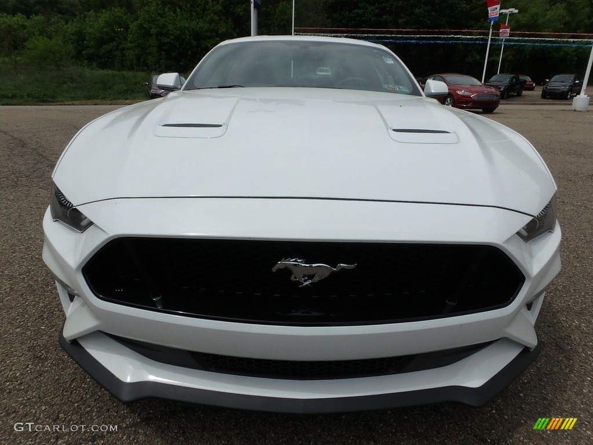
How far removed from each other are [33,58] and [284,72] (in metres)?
27.3

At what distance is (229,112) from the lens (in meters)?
1.65

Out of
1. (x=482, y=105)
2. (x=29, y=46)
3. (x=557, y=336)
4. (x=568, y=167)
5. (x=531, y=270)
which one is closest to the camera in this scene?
(x=531, y=270)

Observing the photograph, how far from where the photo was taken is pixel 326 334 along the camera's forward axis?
3.54 feet

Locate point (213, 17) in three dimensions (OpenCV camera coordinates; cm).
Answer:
(-665, -1644, 3198)

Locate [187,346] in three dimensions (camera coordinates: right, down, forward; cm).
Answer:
(-31, 35, 113)

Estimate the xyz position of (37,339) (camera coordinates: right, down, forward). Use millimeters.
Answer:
(-1148, 518, 1773)

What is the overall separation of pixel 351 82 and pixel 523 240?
1.62 meters

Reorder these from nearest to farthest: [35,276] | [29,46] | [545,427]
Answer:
1. [545,427]
2. [35,276]
3. [29,46]

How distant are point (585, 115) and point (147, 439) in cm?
1602

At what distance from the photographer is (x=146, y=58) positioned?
101ft

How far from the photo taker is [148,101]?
2.23m

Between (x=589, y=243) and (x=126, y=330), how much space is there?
126 inches

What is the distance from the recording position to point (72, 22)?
40250mm

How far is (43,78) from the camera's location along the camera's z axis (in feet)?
64.7

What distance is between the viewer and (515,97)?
25844 millimetres

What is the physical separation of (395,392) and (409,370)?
0.27ft

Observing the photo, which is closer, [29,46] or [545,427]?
[545,427]

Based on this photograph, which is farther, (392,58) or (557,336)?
(392,58)

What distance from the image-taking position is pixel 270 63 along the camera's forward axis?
250cm

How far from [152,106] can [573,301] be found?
7.98 ft

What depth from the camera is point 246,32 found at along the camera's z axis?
1391 inches

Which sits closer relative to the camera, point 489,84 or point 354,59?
point 354,59
